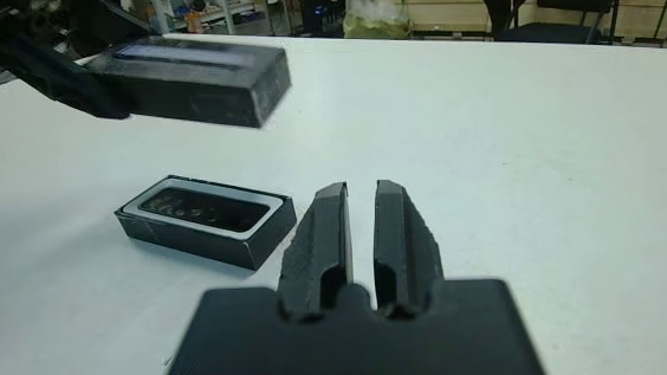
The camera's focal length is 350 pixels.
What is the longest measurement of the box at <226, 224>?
I'd say 4.1 in.
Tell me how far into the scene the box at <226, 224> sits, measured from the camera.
Its depth is about 8.1 in.
